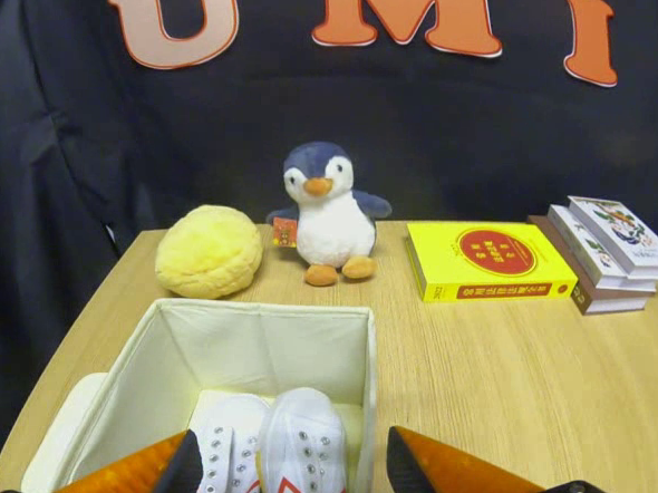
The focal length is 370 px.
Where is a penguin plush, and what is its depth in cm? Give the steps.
Pixel: (327, 213)
Edge pixels: (296, 218), (387, 200)
Size in the image = √((387 - 296)² + (218 - 200)²) = 93 px
Physical size ≈ 13.9 cm
Depth = focal length × physical size / size in the image = 370 × 13.9 / 93 = 55.3 cm
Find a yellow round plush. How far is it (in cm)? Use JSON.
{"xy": [209, 252], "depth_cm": 50.1}
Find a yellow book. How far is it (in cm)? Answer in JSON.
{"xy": [485, 260], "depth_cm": 51.8}
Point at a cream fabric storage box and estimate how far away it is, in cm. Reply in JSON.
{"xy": [234, 330], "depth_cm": 32.6}
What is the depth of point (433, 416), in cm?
36.0
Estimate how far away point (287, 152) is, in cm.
74.9
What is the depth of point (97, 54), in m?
0.600
